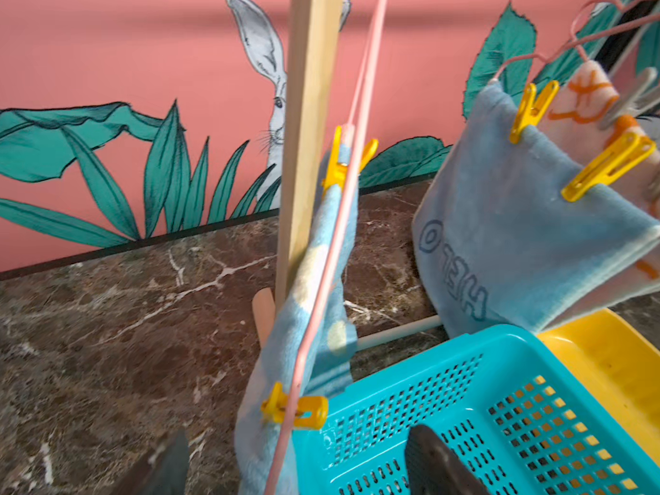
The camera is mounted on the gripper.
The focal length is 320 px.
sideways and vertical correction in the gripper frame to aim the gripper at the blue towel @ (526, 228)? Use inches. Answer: 8.6 to the right, 1.0 down
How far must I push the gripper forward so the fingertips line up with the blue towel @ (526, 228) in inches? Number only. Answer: 8.5
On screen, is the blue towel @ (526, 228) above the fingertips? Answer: yes
